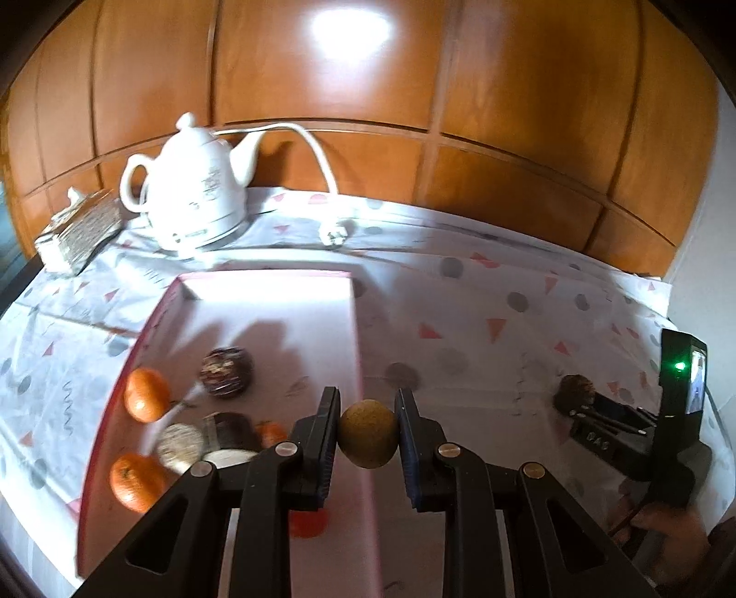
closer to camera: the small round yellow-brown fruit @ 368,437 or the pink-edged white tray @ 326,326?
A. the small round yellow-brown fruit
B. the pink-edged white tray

A.

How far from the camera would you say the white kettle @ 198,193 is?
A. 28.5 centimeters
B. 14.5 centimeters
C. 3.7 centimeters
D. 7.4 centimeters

A.

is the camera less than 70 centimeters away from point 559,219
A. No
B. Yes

B.

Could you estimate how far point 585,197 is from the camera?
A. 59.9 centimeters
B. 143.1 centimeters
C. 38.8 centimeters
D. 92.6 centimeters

C.

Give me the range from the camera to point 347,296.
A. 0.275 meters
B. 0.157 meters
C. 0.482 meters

A.

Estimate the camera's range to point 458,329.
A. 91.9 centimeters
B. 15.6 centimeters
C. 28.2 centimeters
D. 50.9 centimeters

C.

